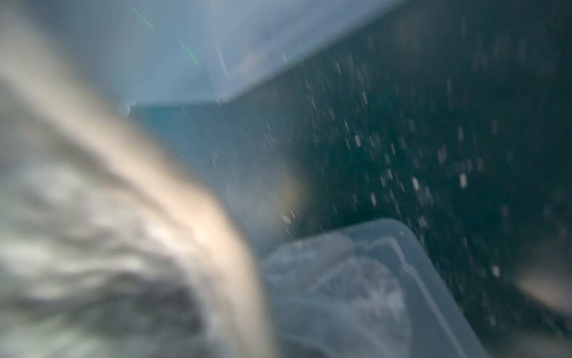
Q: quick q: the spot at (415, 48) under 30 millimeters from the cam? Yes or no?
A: No.
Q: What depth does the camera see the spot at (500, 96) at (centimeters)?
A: 6.0 centimeters.
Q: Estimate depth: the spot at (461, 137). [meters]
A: 0.068 meters.
